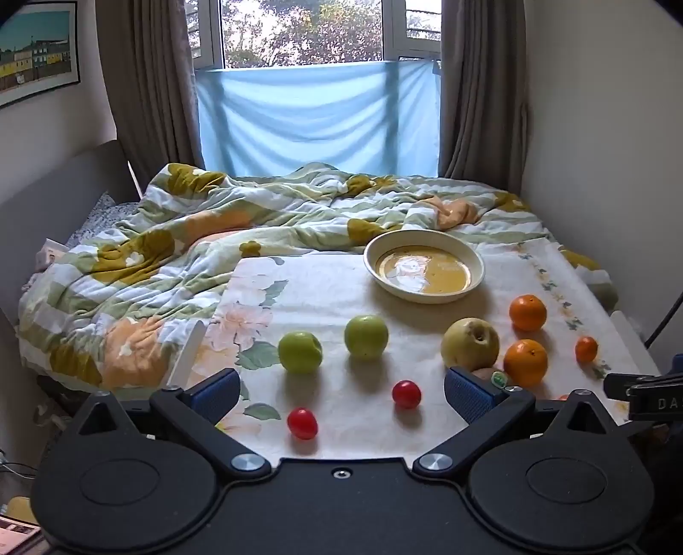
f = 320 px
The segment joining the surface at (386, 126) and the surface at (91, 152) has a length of 1473 mm.
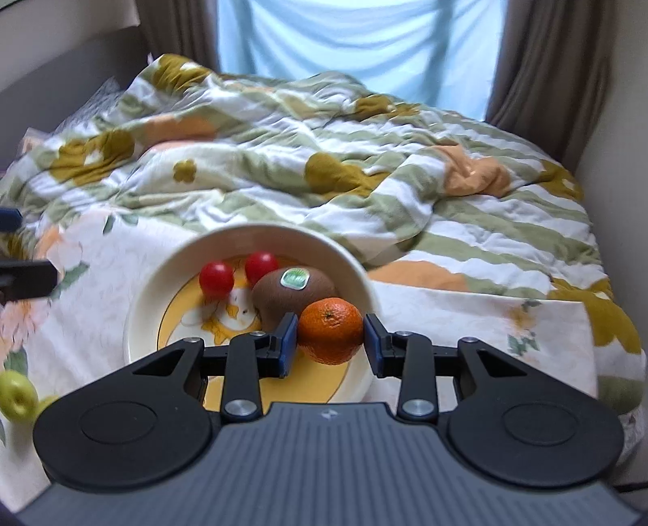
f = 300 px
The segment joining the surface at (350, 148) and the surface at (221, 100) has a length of 384 mm.
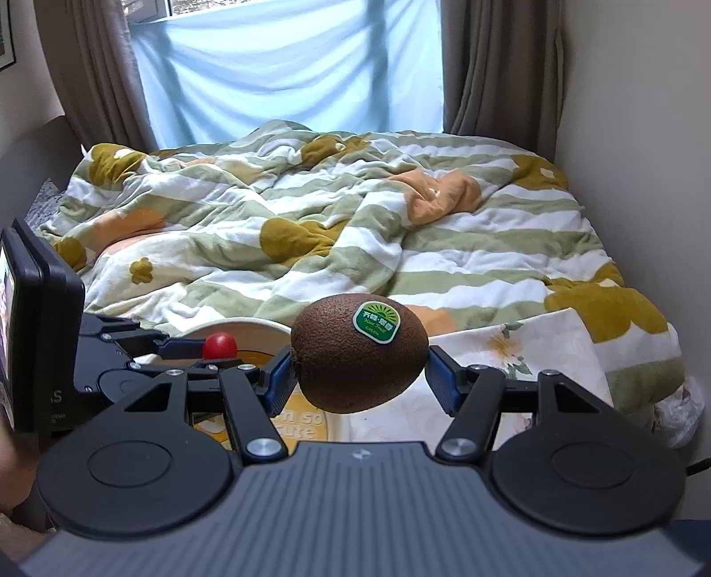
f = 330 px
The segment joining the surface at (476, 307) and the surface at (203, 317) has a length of 449 mm.
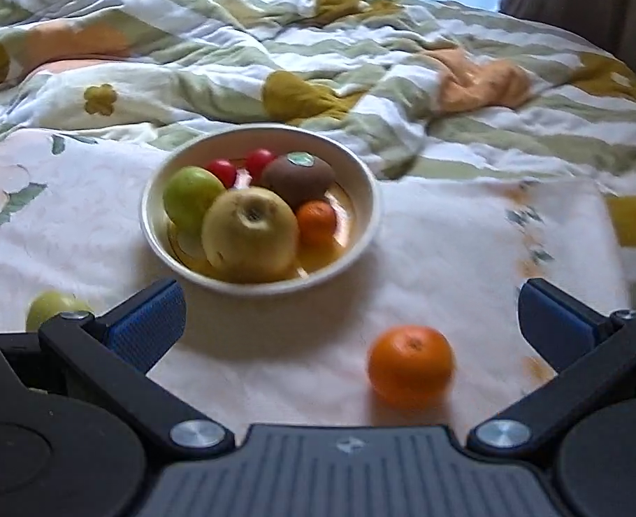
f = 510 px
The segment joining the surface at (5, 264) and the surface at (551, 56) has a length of 1067 mm.
